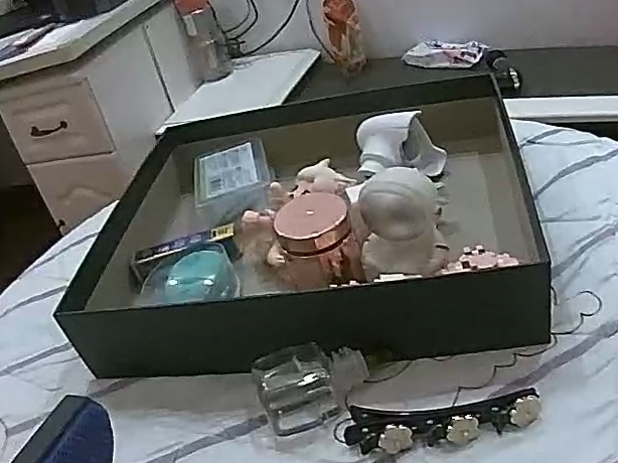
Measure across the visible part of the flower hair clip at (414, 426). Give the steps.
Real size ≈ 9.4 cm
Endpoints: (340, 433), (538, 415)
Size in the image = √((538 − 340)² + (433 − 415)²) = 199 px
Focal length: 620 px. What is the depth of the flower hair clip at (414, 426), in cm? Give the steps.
Distance = focal length × real size ÷ size in the image = 620 × 9.4 ÷ 199 = 29.3 cm
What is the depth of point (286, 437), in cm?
29.7
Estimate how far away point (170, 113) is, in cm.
143.7
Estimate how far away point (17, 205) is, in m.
2.17
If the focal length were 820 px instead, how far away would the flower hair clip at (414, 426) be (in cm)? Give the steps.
Distance = focal length × real size ÷ size in the image = 820 × 9.4 ÷ 199 = 38.7 cm
